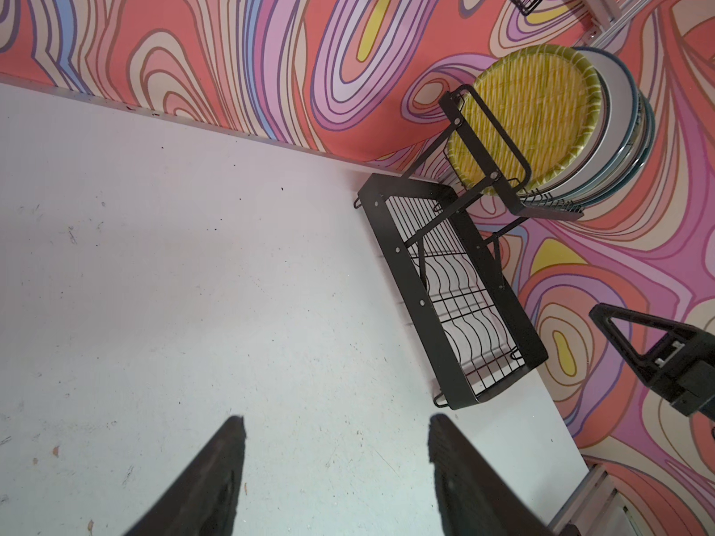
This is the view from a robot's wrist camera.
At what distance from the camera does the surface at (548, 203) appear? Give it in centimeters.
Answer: 44.1 cm
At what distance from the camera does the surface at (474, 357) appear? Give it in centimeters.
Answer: 56.9 cm
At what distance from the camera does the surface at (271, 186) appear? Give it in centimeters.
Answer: 50.6 cm
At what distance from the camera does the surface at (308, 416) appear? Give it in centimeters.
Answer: 36.2 cm
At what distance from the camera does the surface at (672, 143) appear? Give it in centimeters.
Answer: 58.0 cm
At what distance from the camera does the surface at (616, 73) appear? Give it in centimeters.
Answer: 39.8 cm
